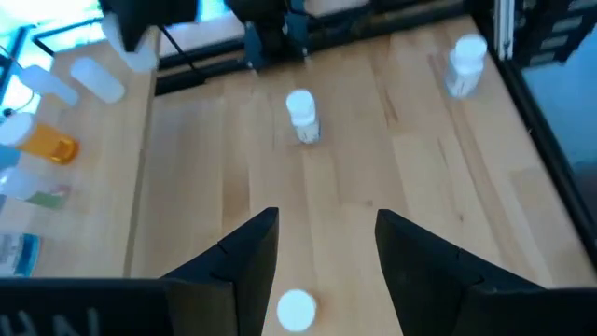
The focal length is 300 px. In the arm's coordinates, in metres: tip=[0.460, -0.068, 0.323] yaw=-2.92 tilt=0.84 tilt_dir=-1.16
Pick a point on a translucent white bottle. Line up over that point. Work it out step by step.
Translucent white bottle: at (88, 71)
Where the gripper would land: (362, 295)
Offset right in the image ≈ -0.310 m
Offset up in the image ≈ 0.251 m
Image right, in the arm's axes = (cos(yaw), sin(yaw)) = (cos(-2.92), sin(-2.92)) = (-0.976, -0.220)
Image up, in the arm's axes = (-sin(yaw), cos(yaw)) = (0.220, -0.976)
Move = offset right * image right + offset up * image up = -0.310 * (-0.976, -0.220) + 0.251 * (0.220, -0.976) = (0.358, -0.177) m
Goal = tip + move = (0.460, -0.068) + (0.358, -0.177) = (0.818, -0.245) m
Length of the move = sqrt(0.358^2 + (-0.177)^2) = 0.399 m
Already lined up (within 0.02 m)? 0.399 >= 0.02, so no
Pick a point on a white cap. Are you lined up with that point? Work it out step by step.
White cap: at (297, 304)
Where the gripper would land: (362, 295)
Offset right in the image ≈ -0.074 m
Offset up in the image ≈ -0.013 m
Image right, in the arm's axes = (cos(yaw), sin(yaw)) = (cos(-2.92), sin(-2.92)) = (-0.976, -0.220)
Image up, in the arm's axes = (-sin(yaw), cos(yaw)) = (0.220, -0.976)
Move = offset right * image right + offset up * image up = -0.074 * (-0.976, -0.220) + (-0.013) * (0.220, -0.976) = (0.069, 0.029) m
Goal = tip + move = (0.460, -0.068) + (0.069, 0.029) = (0.529, -0.039) m
Length of the move = sqrt(0.069^2 + 0.029^2) = 0.075 m
Lined up (within 0.02 m)? 0.075 >= 0.02, so no
